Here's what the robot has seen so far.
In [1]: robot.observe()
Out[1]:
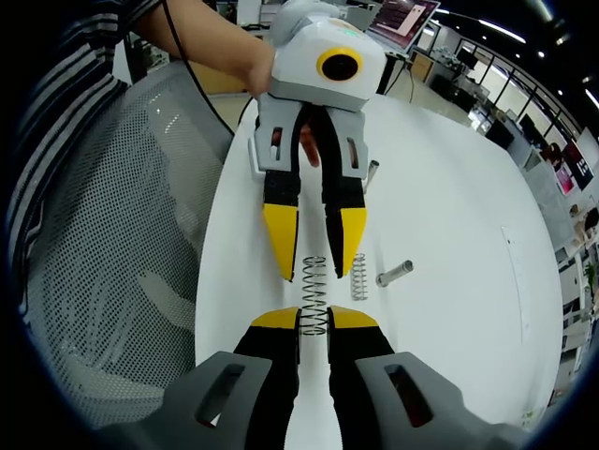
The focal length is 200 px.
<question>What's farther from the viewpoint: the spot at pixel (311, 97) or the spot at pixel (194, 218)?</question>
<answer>the spot at pixel (194, 218)</answer>
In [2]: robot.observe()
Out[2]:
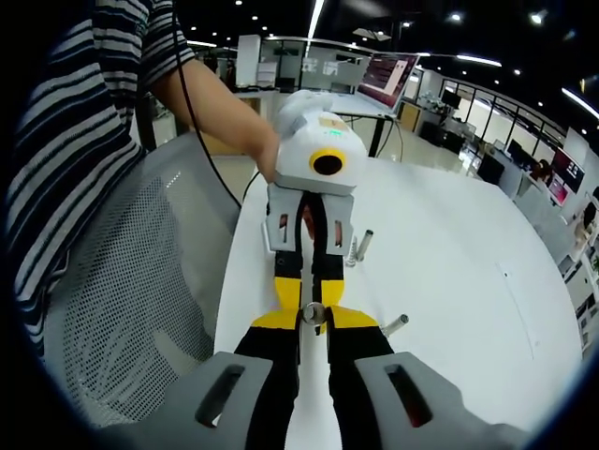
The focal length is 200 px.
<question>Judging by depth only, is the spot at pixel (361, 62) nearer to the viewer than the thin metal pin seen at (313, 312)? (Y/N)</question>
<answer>N</answer>
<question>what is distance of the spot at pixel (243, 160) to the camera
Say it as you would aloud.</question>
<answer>two hundred twenty-six centimetres</answer>
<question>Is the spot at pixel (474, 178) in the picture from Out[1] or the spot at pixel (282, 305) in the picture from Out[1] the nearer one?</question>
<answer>the spot at pixel (282, 305) in the picture from Out[1]</answer>
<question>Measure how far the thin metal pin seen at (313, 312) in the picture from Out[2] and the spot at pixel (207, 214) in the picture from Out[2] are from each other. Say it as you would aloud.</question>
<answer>twenty-four centimetres</answer>
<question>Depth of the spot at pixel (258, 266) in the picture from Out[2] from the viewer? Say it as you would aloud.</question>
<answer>twenty-eight centimetres</answer>
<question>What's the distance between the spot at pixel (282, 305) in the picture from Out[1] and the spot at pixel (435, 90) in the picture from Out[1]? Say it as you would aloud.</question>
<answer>five hundred thirty-nine centimetres</answer>
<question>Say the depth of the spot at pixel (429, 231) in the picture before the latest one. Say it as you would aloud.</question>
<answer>twenty-six centimetres</answer>
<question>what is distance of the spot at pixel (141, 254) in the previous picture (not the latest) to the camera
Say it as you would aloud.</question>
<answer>fifteen centimetres</answer>
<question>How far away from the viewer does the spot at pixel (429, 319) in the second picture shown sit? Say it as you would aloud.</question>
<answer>twenty-two centimetres</answer>
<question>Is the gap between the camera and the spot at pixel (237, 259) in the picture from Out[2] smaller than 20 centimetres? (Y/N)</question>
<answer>N</answer>
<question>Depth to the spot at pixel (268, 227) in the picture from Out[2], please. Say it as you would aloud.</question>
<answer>seventeen centimetres</answer>
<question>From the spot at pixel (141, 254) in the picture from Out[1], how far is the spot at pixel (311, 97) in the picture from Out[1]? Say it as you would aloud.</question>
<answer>twenty-two centimetres</answer>
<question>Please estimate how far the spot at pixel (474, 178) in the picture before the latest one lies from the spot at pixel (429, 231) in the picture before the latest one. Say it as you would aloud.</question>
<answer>twenty-eight centimetres</answer>
